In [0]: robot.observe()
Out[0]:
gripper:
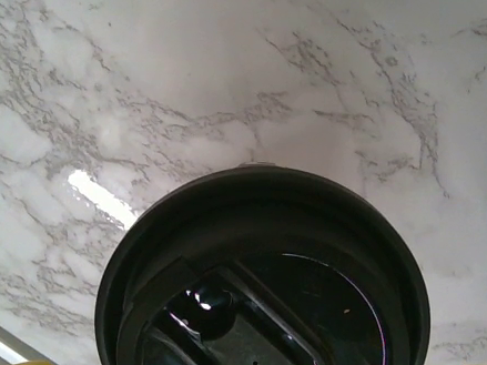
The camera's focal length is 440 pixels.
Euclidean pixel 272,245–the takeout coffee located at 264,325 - 1.9 centimeters
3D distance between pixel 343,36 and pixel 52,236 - 17.4 centimeters
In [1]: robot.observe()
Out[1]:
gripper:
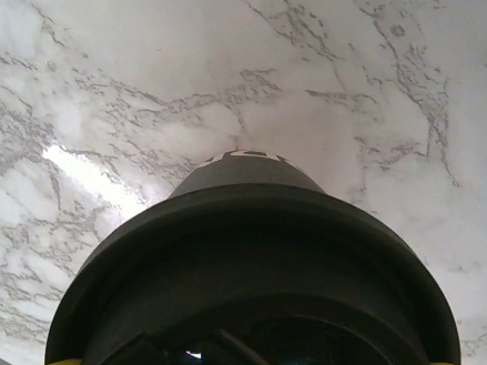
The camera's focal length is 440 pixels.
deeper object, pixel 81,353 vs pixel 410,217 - pixel 410,217
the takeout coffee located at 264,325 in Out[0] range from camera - 9.7 centimeters
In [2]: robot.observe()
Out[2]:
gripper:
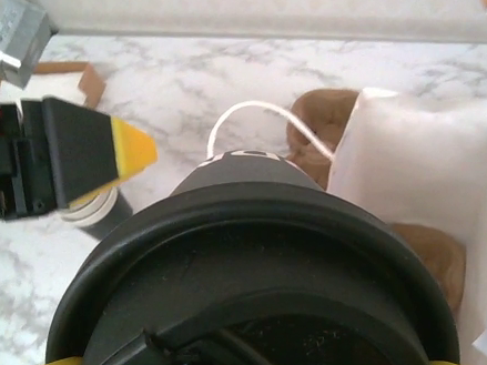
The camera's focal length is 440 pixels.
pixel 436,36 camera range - 73.2 centimeters
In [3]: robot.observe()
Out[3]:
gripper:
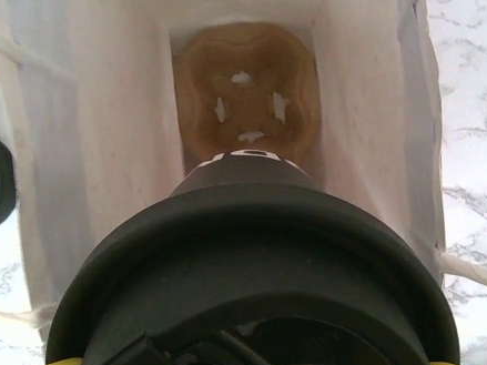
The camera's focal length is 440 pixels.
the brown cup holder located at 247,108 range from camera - 35.1 centimeters
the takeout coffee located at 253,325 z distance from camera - 6.8 centimeters
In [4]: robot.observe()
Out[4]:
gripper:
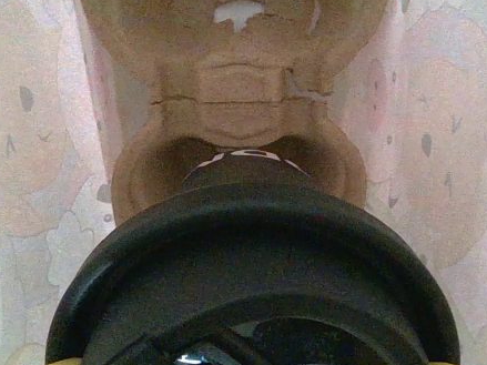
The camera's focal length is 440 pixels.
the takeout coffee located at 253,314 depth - 6.6 centimeters
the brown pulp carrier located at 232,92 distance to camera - 17.2 centimeters
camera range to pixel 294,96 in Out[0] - 20.8 centimeters
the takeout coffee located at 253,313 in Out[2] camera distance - 6.6 centimeters
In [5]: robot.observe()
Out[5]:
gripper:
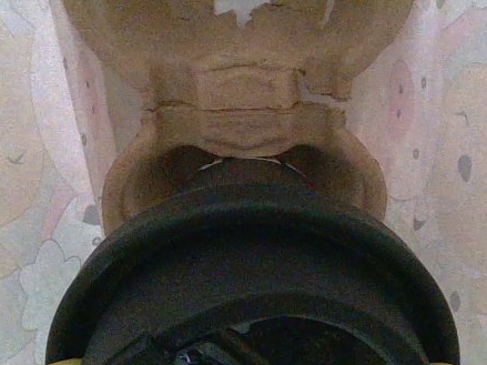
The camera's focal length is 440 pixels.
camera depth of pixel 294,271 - 7.1 centimeters
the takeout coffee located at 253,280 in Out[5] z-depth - 6.8 centimeters
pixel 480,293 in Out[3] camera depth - 38.3 centimeters
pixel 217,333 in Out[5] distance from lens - 6.6 centimeters
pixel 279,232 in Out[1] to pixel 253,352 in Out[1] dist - 2.1 centimeters
